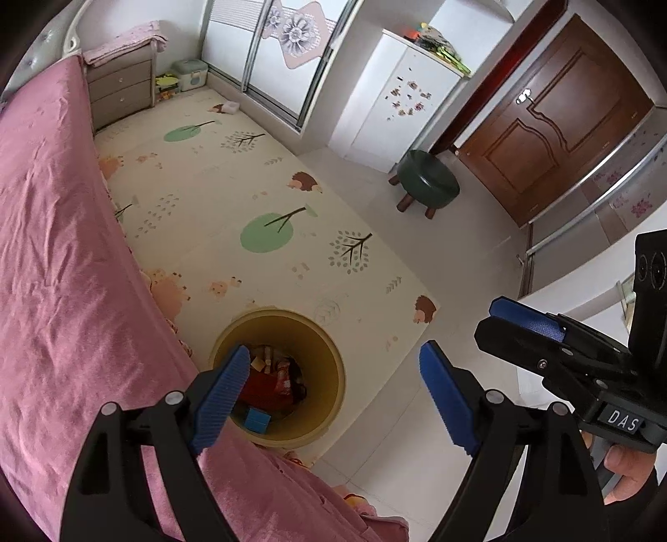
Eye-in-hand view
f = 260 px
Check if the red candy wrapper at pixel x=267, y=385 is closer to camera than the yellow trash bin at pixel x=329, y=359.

No.

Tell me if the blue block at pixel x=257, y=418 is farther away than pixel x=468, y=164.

No.

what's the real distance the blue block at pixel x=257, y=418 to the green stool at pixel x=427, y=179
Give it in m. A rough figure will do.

That's roughly 1.13 m.

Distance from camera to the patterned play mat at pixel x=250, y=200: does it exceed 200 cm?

No.

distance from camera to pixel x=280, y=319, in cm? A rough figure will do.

Close to 54 cm.

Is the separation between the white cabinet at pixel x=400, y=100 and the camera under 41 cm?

No.

